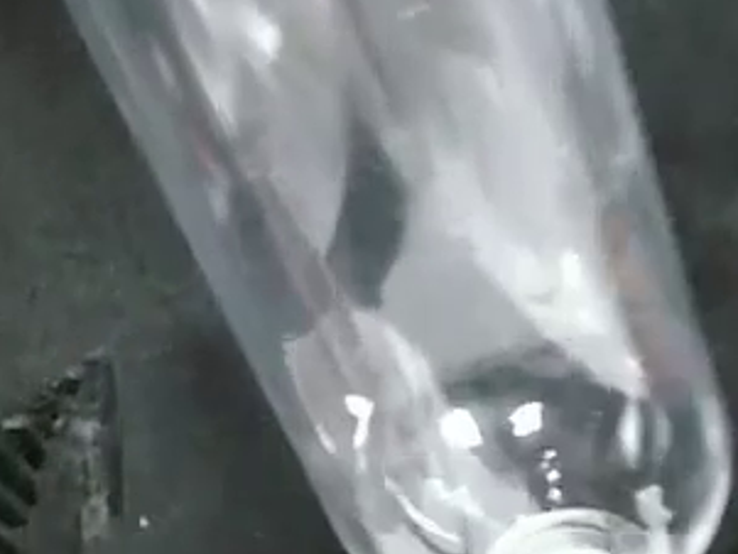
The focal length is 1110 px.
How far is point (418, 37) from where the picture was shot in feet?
0.383

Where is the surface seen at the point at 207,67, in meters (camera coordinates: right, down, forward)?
(-0.017, -0.022, 0.114)

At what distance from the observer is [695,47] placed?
13.1 cm

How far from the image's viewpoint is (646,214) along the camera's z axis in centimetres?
13.5

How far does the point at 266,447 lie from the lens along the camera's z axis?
0.483ft

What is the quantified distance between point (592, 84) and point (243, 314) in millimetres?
47

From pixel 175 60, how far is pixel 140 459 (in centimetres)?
5.7

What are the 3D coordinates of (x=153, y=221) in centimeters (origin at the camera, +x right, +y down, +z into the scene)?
(-2.6, -0.7, 13.1)

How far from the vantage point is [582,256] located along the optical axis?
131mm

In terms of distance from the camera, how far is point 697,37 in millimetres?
130

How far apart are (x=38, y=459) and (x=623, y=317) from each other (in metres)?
0.069

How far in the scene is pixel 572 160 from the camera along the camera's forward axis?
0.127 m

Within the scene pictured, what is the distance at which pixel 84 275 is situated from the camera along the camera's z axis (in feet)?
0.436

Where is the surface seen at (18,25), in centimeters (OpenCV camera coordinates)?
(-3.9, -2.8, 11.8)

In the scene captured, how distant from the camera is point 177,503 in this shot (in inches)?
5.90

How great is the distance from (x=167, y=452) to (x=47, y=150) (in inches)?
1.75

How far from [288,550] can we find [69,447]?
0.172 ft

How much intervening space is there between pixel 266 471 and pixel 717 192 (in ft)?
0.217
